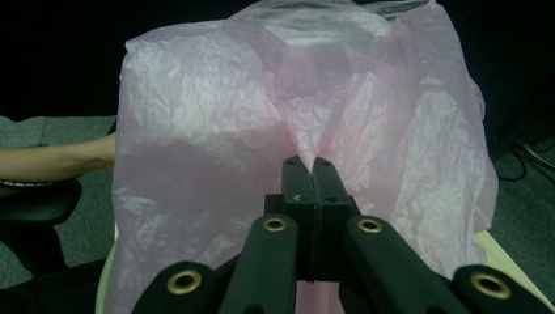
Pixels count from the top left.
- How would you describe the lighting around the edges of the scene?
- Dim, with dark areas
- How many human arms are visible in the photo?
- There is one human arm visible.
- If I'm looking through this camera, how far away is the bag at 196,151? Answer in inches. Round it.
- 6 in.
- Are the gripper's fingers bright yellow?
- No, they are black.
